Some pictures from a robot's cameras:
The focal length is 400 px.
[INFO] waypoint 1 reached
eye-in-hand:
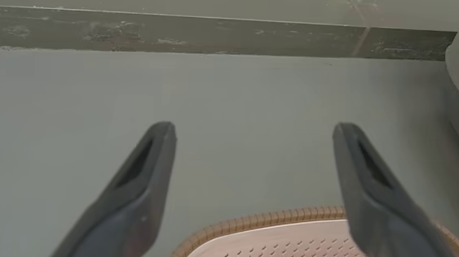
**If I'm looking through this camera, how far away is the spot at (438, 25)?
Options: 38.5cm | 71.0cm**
71.0cm

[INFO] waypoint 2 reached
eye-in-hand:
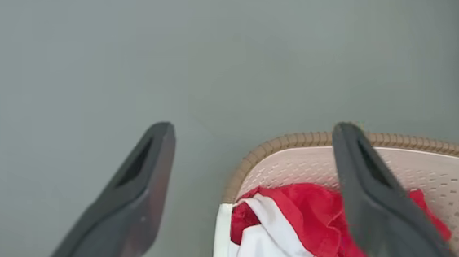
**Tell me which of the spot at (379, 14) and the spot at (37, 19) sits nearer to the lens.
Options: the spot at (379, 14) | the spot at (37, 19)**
the spot at (37, 19)

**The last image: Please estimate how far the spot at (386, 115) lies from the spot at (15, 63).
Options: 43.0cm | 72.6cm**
43.0cm

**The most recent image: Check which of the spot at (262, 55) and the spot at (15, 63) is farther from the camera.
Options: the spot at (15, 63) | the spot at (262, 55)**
the spot at (262, 55)

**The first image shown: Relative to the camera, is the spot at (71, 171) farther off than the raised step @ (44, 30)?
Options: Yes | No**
No

